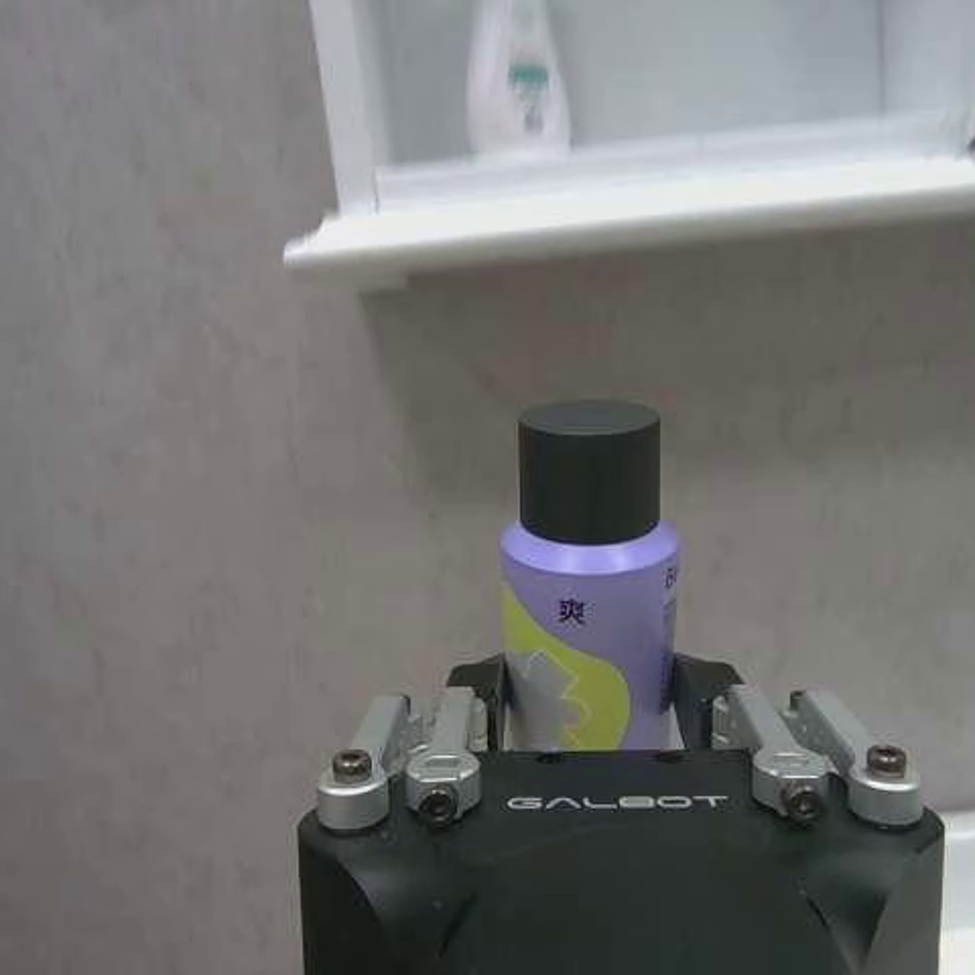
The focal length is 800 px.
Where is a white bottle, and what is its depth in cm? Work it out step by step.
Pixel: (516, 106)
Endpoints: (468, 78), (559, 78)
Size in pixels = 559 - 468 = 91 px
Actual size ~ 4.2 cm
Depth = focal length * actual size / size in pixels = 800 * 4.2 / 91 = 36.9 cm
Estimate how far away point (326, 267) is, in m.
0.323
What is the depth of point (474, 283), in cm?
44.1
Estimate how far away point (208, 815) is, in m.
0.514
